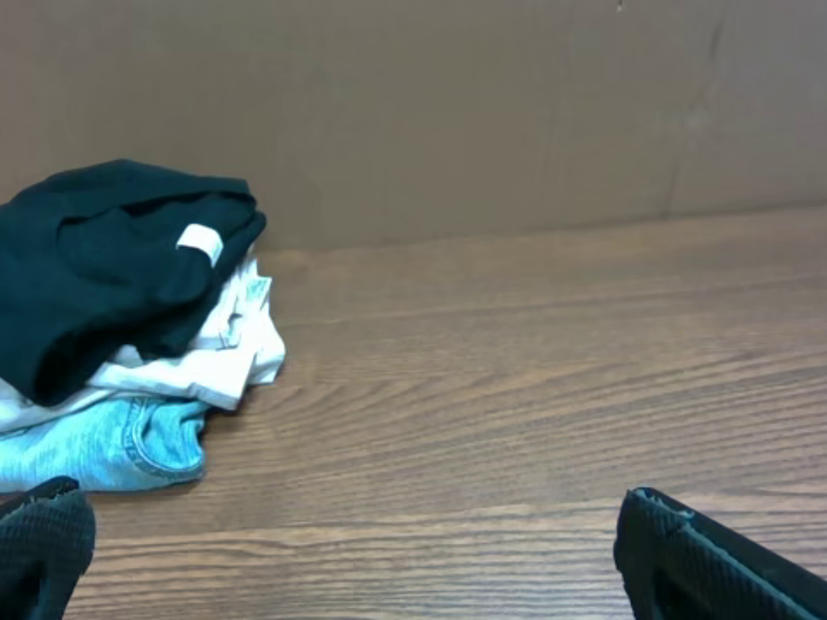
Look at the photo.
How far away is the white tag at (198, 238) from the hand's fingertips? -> 33.6 centimetres
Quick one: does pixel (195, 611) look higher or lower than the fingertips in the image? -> lower
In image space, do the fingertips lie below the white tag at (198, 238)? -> yes
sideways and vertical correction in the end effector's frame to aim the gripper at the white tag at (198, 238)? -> left by 11.2 centimetres and down by 5.7 centimetres
